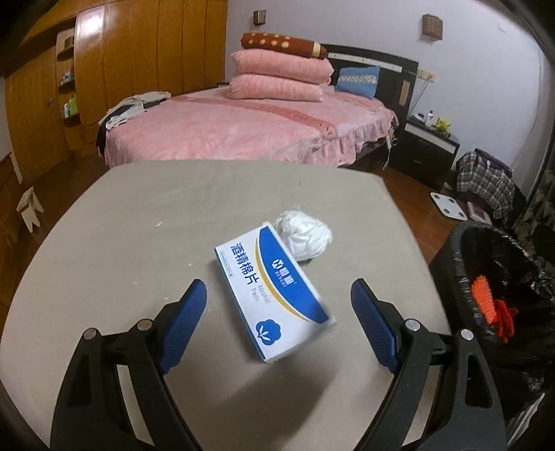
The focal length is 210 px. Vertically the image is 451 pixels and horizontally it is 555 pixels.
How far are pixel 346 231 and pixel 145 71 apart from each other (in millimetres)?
3194

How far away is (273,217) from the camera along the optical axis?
0.860ft

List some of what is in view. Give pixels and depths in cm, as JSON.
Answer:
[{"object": "white crumpled tissue", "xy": [305, 233], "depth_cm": 19.0}, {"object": "alcohol pad box", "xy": [273, 290], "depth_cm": 14.7}, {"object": "grey table", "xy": [138, 226], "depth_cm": 23.4}]

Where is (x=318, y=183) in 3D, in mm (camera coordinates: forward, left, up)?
(329, -63, 70)

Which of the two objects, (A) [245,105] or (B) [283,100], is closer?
(A) [245,105]

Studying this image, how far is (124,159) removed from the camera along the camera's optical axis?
645mm

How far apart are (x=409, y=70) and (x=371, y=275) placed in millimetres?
2111

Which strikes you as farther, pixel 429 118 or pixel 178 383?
pixel 429 118

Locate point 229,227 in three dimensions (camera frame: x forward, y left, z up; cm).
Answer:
(24.4, 5.8, 0.1)

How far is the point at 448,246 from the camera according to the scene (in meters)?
0.223

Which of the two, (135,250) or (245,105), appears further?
(245,105)

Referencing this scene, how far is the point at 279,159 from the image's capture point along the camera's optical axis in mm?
644

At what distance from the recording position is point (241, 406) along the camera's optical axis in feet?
0.361

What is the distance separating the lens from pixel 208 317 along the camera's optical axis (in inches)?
6.38

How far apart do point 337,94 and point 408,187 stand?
970 mm

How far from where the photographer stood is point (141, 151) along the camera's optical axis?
0.541 meters

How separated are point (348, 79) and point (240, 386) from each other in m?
2.132

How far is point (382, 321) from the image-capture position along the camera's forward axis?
75mm
